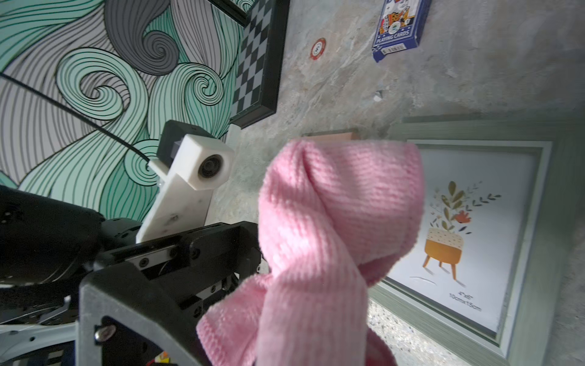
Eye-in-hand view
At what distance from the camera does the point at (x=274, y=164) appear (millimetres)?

Estimated at 80 millimetres.

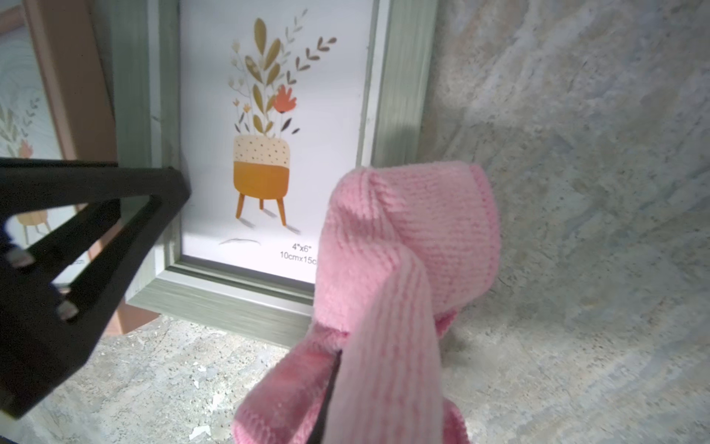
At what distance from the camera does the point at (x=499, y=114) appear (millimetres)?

Estimated at 103 millimetres.

